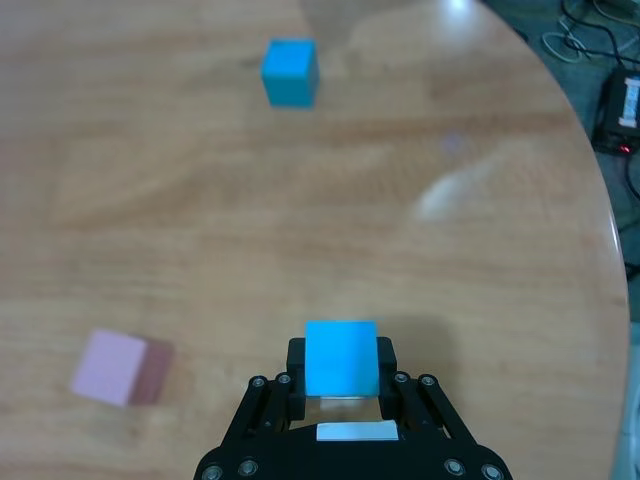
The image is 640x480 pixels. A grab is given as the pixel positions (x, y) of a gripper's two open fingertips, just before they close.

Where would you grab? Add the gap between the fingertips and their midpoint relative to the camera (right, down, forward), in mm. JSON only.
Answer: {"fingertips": [[257, 83], [331, 86]], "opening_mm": 53, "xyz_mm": [-15, -109, 268]}

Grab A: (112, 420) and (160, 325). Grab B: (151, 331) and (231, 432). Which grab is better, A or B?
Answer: A

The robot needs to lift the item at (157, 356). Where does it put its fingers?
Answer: [[100, 326], [176, 419]]

